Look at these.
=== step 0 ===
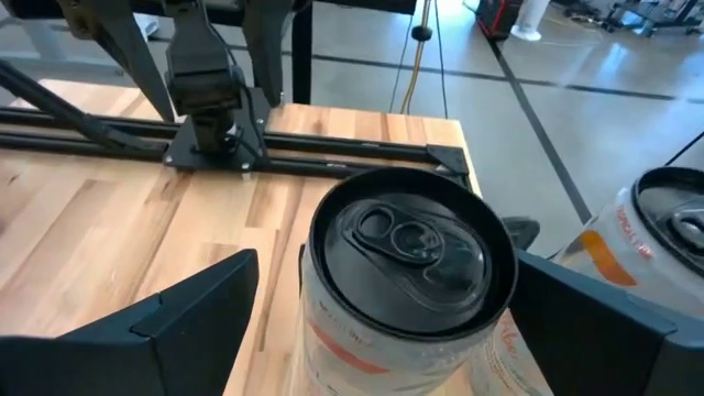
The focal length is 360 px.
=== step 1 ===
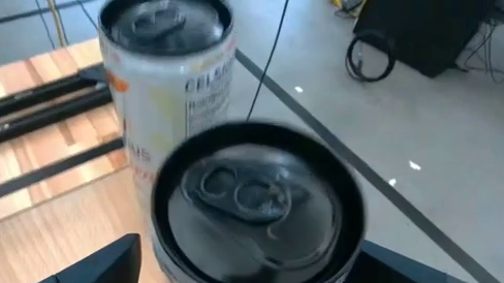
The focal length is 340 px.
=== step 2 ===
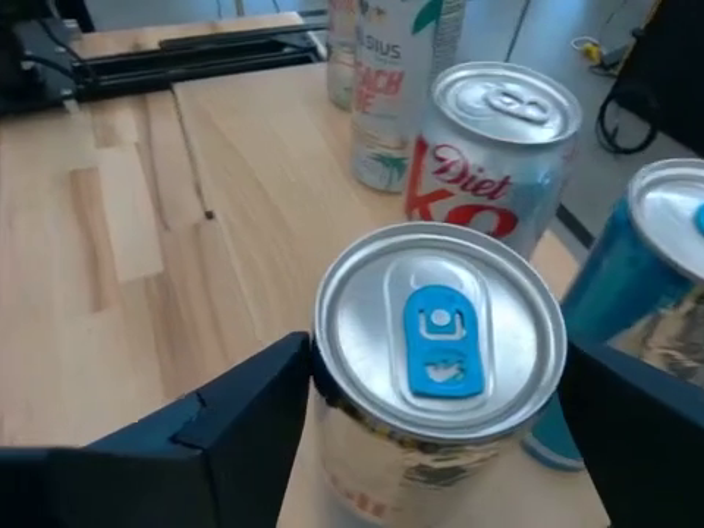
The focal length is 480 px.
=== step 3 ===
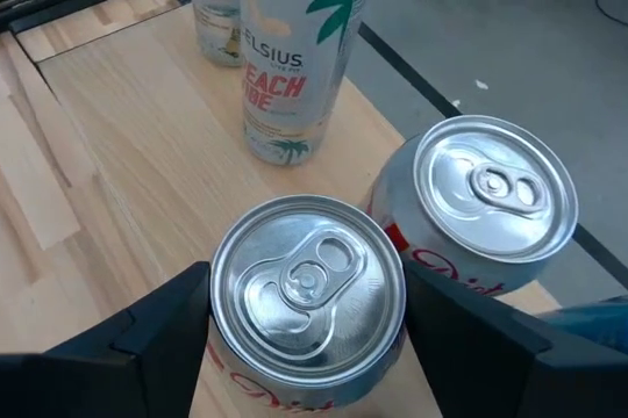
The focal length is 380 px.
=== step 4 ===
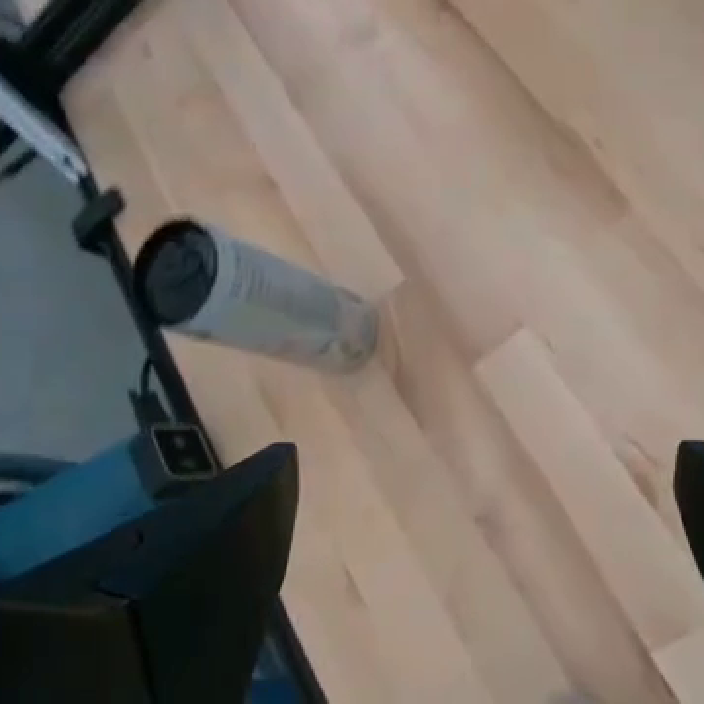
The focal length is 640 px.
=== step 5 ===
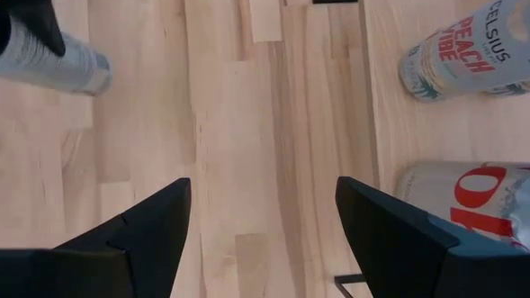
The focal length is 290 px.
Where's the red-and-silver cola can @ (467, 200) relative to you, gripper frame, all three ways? 13.3 centimetres to the right; 4.5 centimetres down; 6.2 centimetres forward.
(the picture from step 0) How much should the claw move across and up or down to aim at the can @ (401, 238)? 0.4 centimetres to the right; 1.3 centimetres up.
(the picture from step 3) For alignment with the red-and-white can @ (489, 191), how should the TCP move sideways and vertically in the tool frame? 5.9 centimetres to the right; 1.9 centimetres up.
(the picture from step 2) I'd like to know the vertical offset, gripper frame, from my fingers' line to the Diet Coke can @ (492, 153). 3.5 centimetres up.
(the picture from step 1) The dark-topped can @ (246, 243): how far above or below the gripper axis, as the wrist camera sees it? 1.4 centimetres up.
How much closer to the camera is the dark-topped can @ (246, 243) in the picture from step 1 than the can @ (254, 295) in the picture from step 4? 23.6 centimetres.
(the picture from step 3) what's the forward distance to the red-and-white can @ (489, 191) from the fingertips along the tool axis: Approx. 2.1 centimetres.
